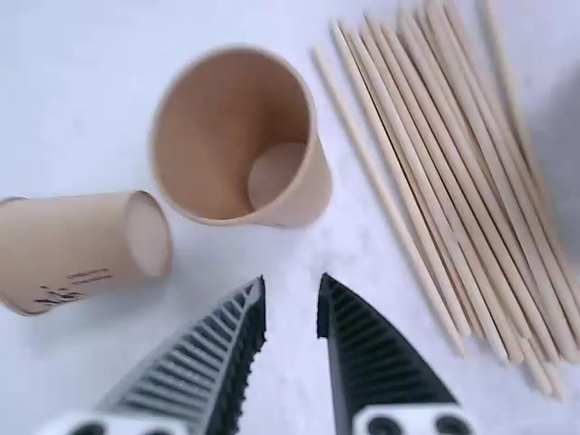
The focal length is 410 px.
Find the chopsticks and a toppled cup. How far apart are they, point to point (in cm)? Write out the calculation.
Chopsticks: pixel (445, 171), depth: about 22.9 cm
Toppled cup: pixel (76, 246), depth: about 23.7 cm
Gap in the image plane: about 21.4 cm
Depth gap = 23.7 - 22.9 = 0.8 cm
Total distance = sqrt(gap in the image plane^2 + depth gap^2) = sqrt(21.4^2 + 0.8^2) = 21.4 cm
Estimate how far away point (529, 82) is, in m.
0.223
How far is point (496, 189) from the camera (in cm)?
22.0
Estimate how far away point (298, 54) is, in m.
0.277
